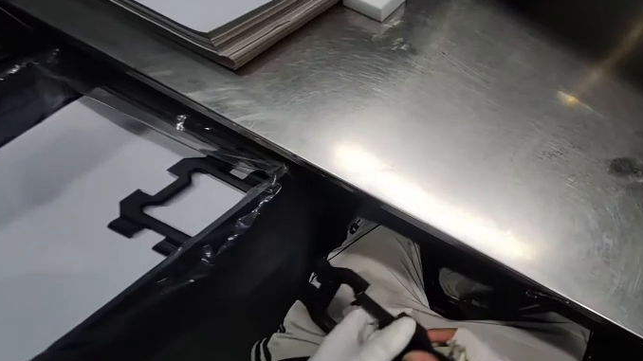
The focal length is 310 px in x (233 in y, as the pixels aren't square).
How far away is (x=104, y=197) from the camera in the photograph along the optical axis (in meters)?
0.572

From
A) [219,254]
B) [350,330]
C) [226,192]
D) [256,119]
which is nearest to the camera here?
[350,330]

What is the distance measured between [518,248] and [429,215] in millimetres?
104

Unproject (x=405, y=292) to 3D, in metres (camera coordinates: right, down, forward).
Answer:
(0.116, 0.222, 0.437)

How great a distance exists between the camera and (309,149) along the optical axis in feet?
1.116

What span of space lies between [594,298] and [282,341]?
39.0 cm

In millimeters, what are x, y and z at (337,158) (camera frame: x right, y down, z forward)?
(17, -28, 330)

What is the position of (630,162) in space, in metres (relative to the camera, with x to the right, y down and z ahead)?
(0.358, -0.038, 0.275)

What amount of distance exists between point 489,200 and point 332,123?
192 millimetres

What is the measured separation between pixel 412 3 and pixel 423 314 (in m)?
0.547

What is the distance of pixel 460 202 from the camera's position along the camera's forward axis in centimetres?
28.7

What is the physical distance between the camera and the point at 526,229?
26.7cm

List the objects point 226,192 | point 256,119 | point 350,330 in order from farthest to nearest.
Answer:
point 226,192, point 256,119, point 350,330

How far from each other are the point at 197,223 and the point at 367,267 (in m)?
0.242

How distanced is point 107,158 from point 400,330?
1.756ft

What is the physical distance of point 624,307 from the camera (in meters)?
0.219

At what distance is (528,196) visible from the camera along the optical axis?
0.913 feet

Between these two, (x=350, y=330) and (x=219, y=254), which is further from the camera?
(x=219, y=254)

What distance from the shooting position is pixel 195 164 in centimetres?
55.7

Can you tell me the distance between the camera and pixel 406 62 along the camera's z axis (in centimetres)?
37.0

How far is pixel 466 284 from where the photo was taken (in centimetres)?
66.9

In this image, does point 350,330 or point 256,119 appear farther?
point 256,119
